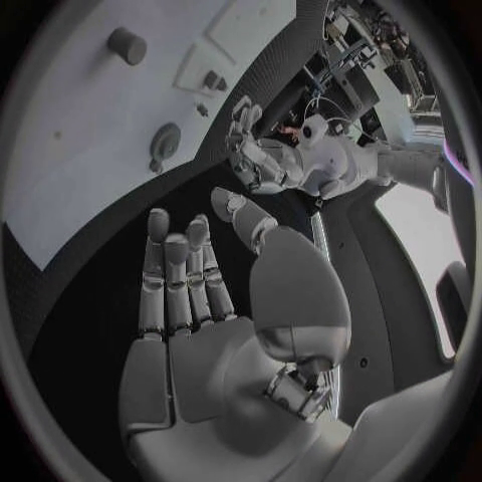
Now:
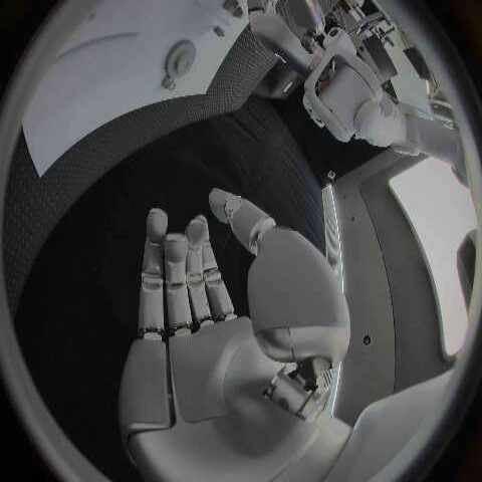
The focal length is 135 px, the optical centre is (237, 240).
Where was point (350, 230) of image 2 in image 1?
[340, 256]
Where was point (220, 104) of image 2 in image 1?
[208, 162]
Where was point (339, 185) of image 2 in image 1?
[327, 212]
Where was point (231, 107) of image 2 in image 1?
[219, 160]
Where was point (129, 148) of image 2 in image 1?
[121, 224]
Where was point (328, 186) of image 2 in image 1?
[317, 214]
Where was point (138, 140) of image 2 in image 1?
[130, 215]
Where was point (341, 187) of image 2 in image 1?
[329, 214]
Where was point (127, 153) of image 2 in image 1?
[120, 228]
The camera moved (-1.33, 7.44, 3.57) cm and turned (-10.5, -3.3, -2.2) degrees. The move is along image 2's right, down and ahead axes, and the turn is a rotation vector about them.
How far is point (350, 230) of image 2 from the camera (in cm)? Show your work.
Match in image 1: (340, 256)
Lens distortion: too large to triangulate
Estimated depth ≈ 164.9 cm
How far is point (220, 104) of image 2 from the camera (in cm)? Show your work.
Match in image 1: (208, 162)
Lens distortion: too large to triangulate
Estimated depth ≈ 41.9 cm
